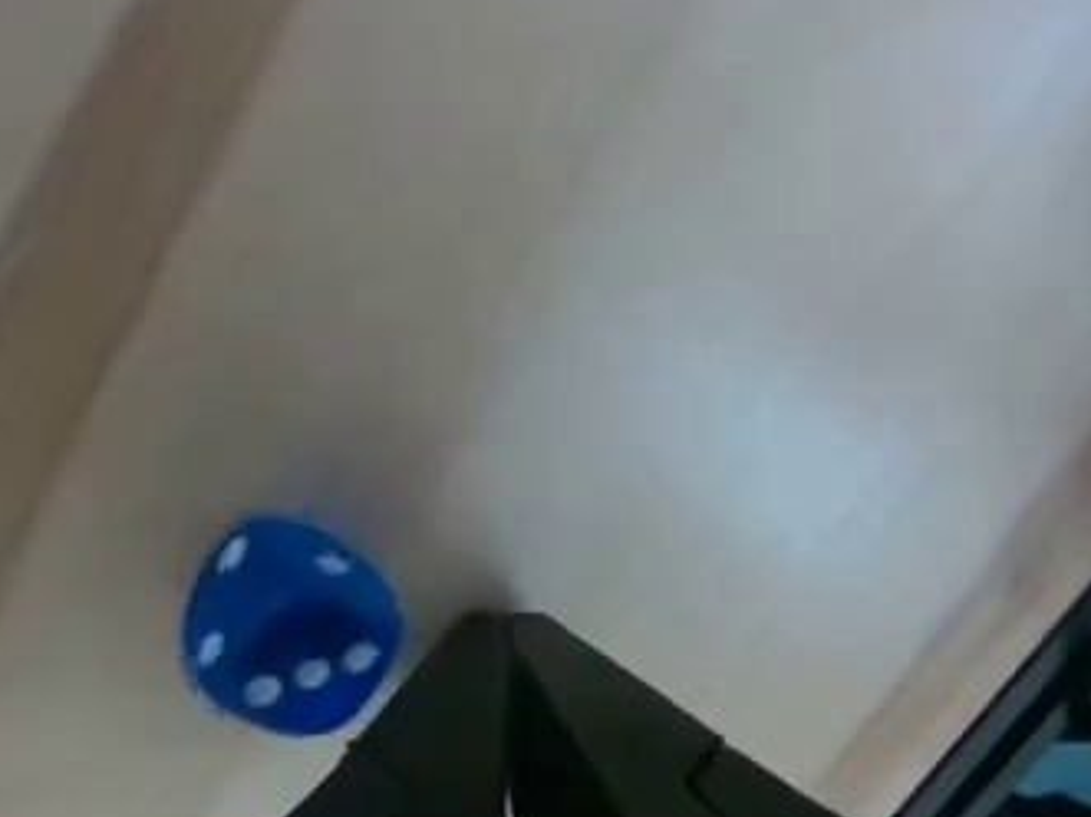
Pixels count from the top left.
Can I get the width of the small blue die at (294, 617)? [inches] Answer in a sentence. Width-wise, the small blue die at (294, 617) comes in at 0.7 in.
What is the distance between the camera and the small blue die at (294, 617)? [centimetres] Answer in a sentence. Relative to the camera, the small blue die at (294, 617) sits at a depth of 8.8 cm.
